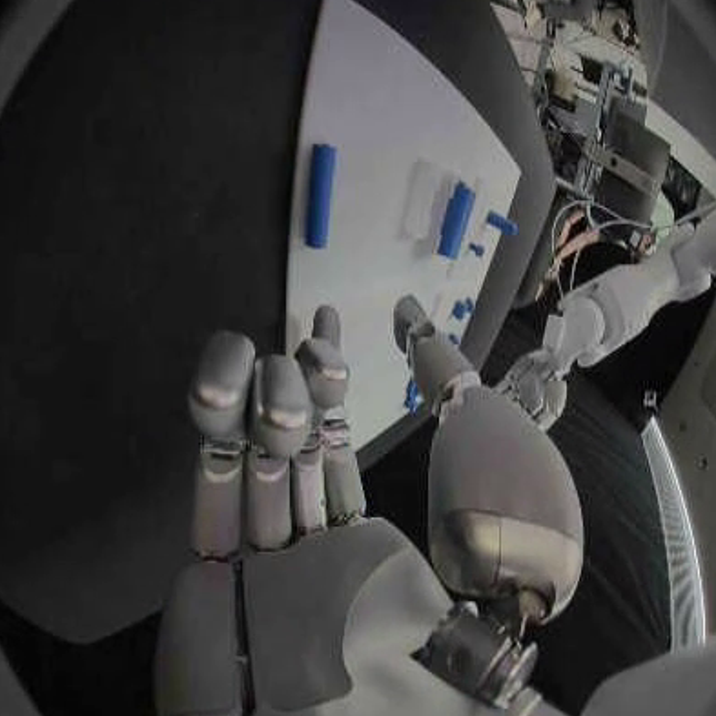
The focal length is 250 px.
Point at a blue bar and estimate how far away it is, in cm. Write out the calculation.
Location: (321, 195)
Opposite edges: (314, 248), (325, 145)
Span in pixels = √((325 − 314)² + (248 − 145)²) = 104 px
True span ≈ 4.9 cm
Distance = focal length × true span / span in pixels = 250 × 4.9 / 104 = 11.8 cm
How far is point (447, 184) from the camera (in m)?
0.21
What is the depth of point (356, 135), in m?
0.13
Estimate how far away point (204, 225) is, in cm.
10.8
